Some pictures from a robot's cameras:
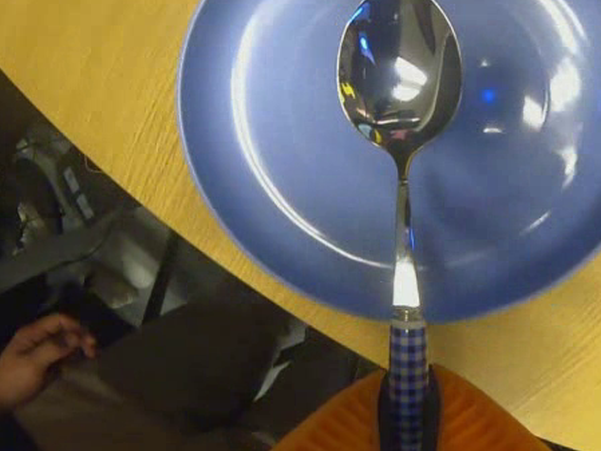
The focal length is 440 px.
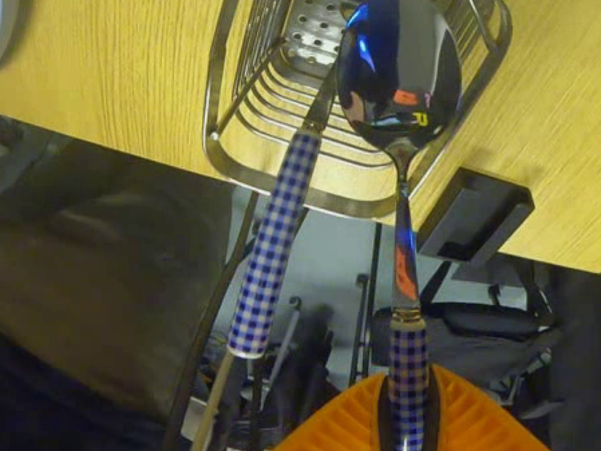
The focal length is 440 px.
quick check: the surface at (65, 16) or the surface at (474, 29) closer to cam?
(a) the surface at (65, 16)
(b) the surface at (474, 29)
b
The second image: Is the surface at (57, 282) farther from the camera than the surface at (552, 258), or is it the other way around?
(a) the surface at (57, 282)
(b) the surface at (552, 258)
a
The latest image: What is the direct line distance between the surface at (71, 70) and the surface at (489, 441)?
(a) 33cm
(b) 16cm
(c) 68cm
a
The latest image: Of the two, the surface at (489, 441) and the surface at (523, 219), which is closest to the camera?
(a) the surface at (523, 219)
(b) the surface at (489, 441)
b
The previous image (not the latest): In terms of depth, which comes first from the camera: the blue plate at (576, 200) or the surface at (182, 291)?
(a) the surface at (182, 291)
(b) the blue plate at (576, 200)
b
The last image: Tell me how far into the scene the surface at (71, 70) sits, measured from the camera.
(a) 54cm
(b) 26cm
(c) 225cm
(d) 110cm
b
